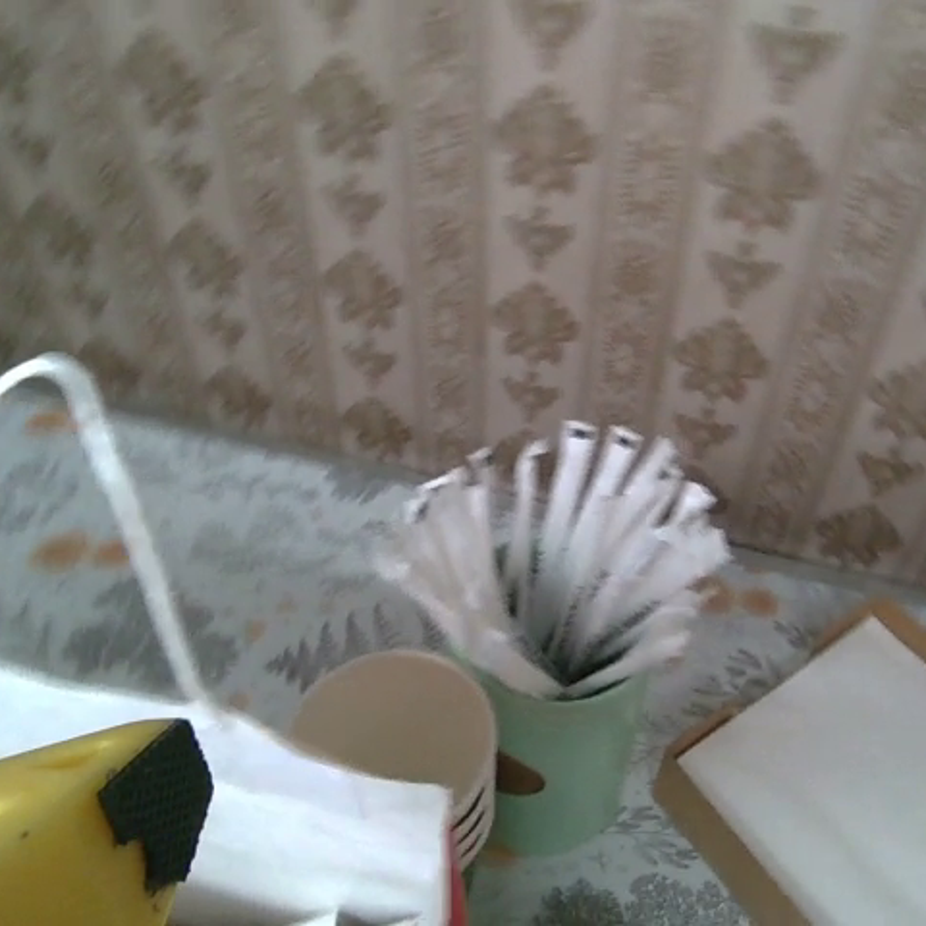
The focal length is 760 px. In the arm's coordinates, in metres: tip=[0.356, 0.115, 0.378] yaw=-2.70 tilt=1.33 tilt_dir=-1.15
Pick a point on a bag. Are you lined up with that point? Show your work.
Bag: at (311, 840)
Spot straight below the gripper: below the image
Gap right in the image ~ -0.075 m
Gap up in the image ~ 0.066 m
Image right, in the arm's axes = (cos(yaw), sin(yaw)) = (cos(-2.70), sin(-2.70)) = (-0.904, -0.427)
Image up, in the arm's axes = (-sin(yaw), cos(yaw)) = (0.427, -0.904)
Move = gap right * image right + gap up * image up = -0.075 * (-0.904, -0.427) + 0.066 * (0.427, -0.904) = (0.096, -0.028) m
Target = tip + move = (0.356, 0.115) + (0.096, -0.028) = (0.452, 0.087) m
Distance to move = sqrt(0.096**2 + (-0.028)**2) = 0.100 m
Lined up (within 0.02 m)? 0.100 >= 0.02, so no
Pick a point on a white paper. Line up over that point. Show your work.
White paper: at (820, 772)
Spot straight below the gripper: below the image
Gap right in the image ~ 0.173 m
Gap up in the image ~ 0.178 m
Image right, in the arm's axes = (cos(yaw), sin(yaw)) = (cos(-2.70), sin(-2.70)) = (-0.904, -0.427)
Image up, in the arm's axes = (-sin(yaw), cos(yaw)) = (0.427, -0.904)
Move = gap right * image right + gap up * image up = 0.173 * (-0.904, -0.427) + 0.178 * (0.427, -0.904) = (-0.080, -0.235) m
Target = tip + move = (0.356, 0.115) + (-0.080, -0.235) = (0.276, -0.120) m
Distance to move = sqrt((-0.080)**2 + (-0.235)**2) = 0.248 m
Lined up before the move (within 0.02 m)? 0.248 >= 0.02, so no
